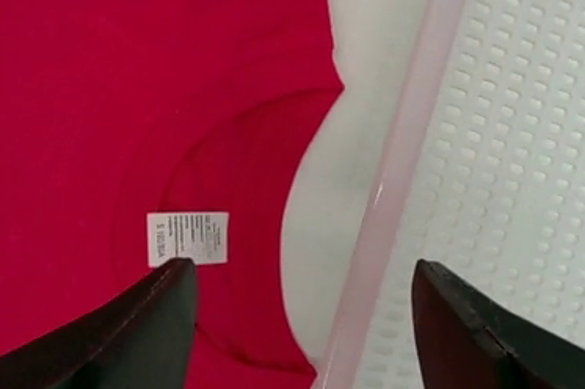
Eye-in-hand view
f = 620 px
If air were blown at the red t-shirt at (68, 39) from the photo's middle outward, which way would the red t-shirt at (68, 39) be pushed, right or left? Left
Which half of the picture would contain the part of the red t-shirt at (68, 39), right or left, after a flip that keeps the left and right edges where they are? Left
